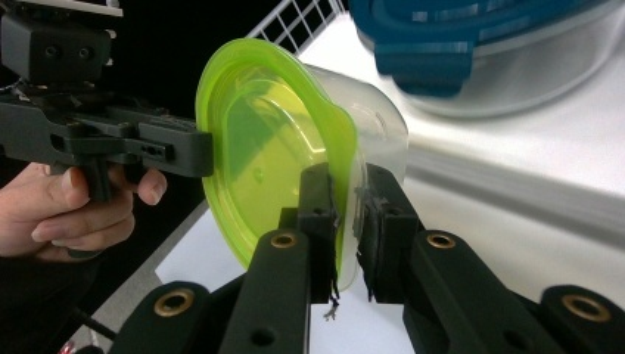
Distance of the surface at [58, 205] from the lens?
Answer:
18.4 cm
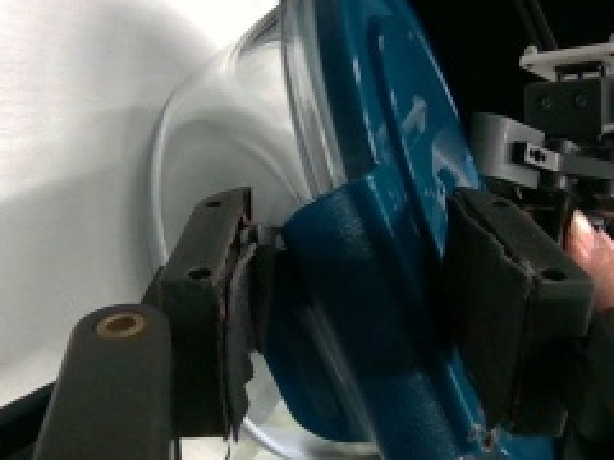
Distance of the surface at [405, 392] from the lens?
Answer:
10.2 cm
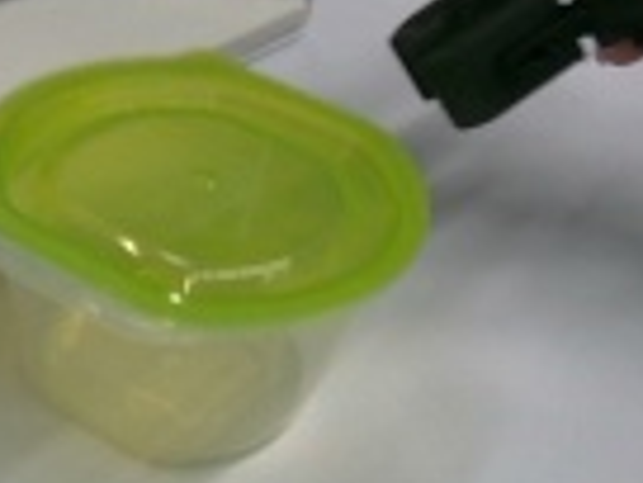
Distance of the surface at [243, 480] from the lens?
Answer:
24.4 cm
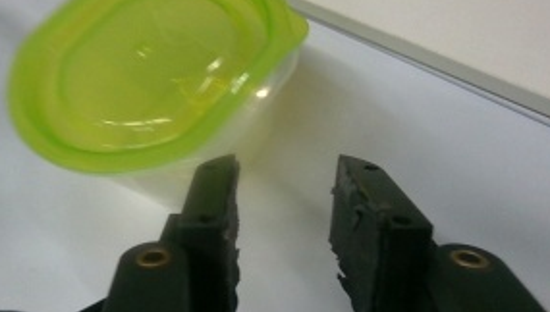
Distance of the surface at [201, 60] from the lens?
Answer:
15.3 cm
